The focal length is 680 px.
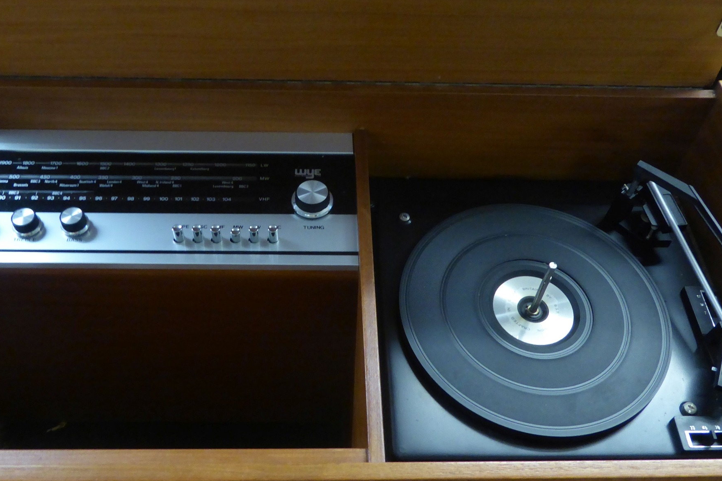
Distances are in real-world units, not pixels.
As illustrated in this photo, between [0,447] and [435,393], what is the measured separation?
833mm

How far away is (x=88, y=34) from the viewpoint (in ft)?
2.88

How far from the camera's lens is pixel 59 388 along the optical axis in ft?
3.64

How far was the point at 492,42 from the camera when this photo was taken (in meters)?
0.90

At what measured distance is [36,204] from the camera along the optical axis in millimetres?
897

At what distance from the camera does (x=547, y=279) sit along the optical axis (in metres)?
0.83

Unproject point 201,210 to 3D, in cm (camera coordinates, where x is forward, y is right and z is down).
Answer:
(91, -22, -4)

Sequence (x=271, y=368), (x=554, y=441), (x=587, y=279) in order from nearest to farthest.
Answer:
(x=554, y=441) → (x=587, y=279) → (x=271, y=368)

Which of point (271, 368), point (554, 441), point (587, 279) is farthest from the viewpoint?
point (271, 368)

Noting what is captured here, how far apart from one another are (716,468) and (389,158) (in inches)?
23.7

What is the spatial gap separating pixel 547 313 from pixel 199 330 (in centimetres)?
49

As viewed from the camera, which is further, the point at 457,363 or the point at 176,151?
the point at 176,151

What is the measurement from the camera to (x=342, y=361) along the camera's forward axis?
1076 millimetres

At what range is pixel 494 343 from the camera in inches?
33.1

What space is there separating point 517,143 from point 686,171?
0.27m

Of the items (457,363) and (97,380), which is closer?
(457,363)

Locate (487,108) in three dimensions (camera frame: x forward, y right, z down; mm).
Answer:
(969, 181, -189)

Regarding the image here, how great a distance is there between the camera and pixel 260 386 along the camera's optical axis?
1136 millimetres

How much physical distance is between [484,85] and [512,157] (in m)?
0.15

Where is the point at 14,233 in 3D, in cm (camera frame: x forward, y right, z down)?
(87, -45, -1)

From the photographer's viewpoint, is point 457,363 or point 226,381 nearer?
point 457,363

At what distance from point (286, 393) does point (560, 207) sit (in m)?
0.54

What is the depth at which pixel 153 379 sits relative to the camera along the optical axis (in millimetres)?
1110
